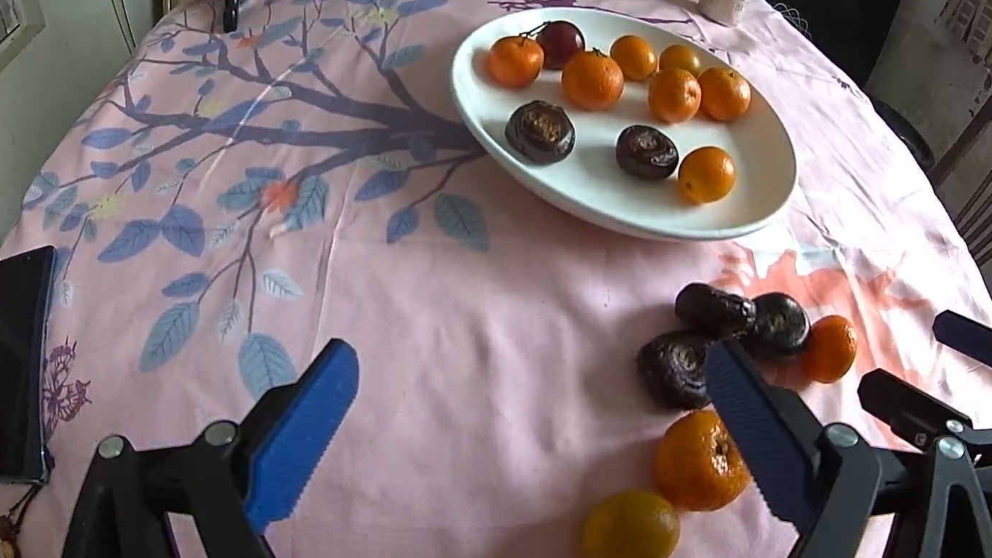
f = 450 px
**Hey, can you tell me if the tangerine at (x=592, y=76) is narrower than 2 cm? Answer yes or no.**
no

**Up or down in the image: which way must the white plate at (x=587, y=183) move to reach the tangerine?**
up

